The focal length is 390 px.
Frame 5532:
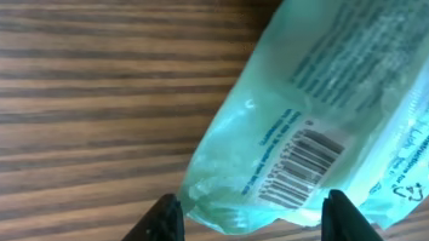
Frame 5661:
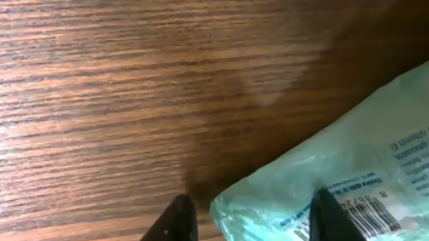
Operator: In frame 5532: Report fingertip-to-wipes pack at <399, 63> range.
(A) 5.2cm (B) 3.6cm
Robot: A
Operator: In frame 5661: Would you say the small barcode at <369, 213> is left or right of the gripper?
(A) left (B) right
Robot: B
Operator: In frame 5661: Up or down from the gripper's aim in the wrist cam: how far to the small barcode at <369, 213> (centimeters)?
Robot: 0.3cm up
